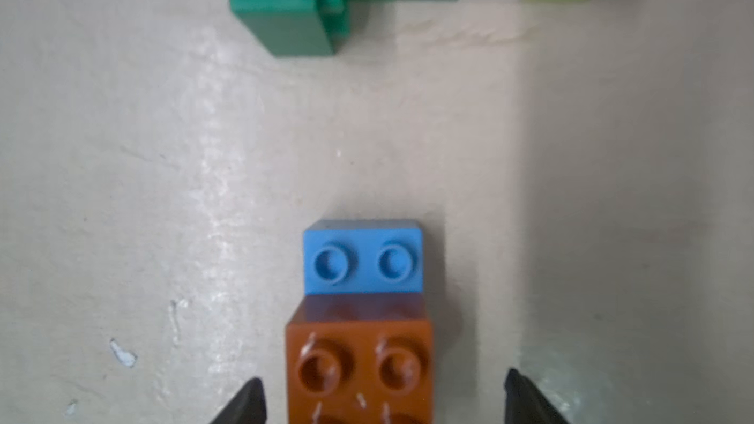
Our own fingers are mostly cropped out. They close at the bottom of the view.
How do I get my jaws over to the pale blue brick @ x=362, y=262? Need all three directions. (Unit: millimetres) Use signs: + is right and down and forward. [-7, -32, +16]
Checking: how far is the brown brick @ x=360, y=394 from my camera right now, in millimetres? 78
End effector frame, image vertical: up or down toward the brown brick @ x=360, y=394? up
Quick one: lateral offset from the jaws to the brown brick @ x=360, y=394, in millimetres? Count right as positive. -6
